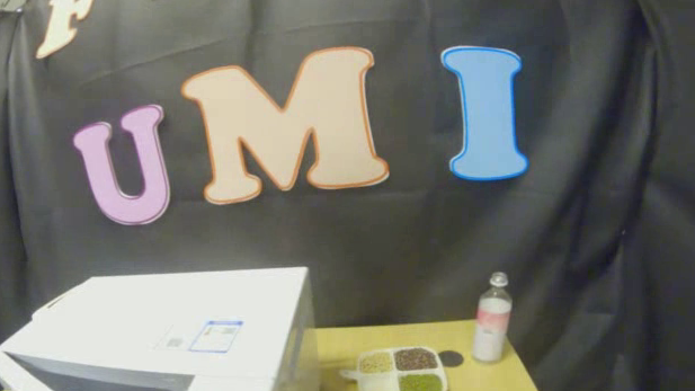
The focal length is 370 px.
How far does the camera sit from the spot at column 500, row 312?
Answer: 52.7 cm.
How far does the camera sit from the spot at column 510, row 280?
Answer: 67.4 cm.
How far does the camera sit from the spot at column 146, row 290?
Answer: 46.2 cm.
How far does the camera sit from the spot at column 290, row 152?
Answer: 66.2 cm.
